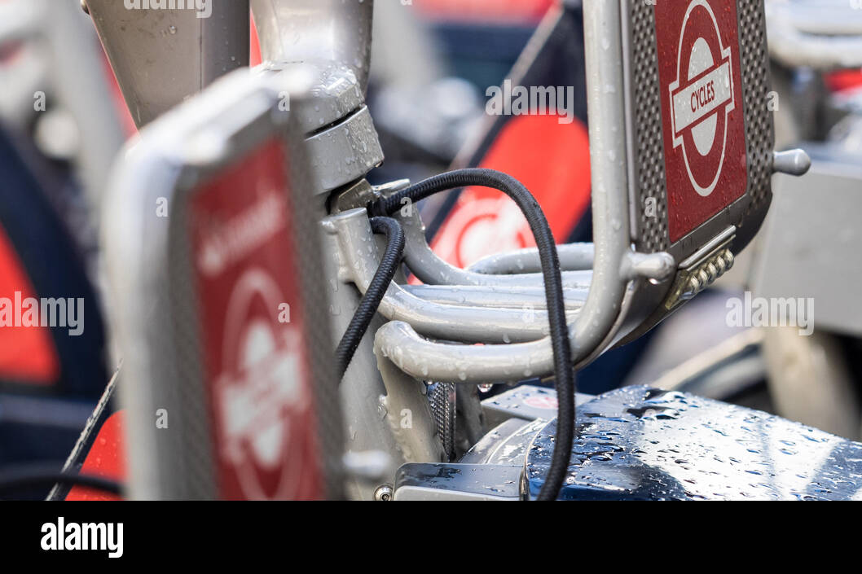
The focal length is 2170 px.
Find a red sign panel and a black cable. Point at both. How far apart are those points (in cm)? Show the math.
Red sign panel: at (254, 330), depth ≈ 99.3 cm
Black cable: at (551, 295), depth ≈ 124.4 cm
Difference in the image plane ≈ 13.8 cm
Depth difference = 124.4 - 99.3 = 25.1 cm
Straight-line distance = √(difference in the image plane² + depth difference²) = √(13.8² + 25.1²) = 28.6 cm
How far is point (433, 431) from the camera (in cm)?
138.1
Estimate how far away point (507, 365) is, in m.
1.277
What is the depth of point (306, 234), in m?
1.034
